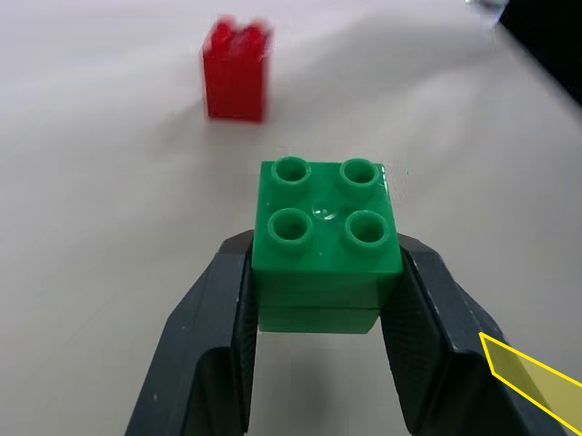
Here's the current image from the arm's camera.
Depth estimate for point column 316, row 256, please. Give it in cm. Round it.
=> 7 centimetres
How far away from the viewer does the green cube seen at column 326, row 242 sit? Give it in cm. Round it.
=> 8 centimetres
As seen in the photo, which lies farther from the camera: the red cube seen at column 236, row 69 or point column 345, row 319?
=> the red cube seen at column 236, row 69
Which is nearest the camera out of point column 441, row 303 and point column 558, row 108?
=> point column 441, row 303
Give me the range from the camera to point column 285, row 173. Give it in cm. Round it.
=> 9 centimetres
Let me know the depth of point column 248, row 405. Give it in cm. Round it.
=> 7 centimetres
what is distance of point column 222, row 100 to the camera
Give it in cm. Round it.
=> 20 centimetres
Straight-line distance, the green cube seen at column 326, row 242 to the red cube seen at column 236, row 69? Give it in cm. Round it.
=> 14 centimetres
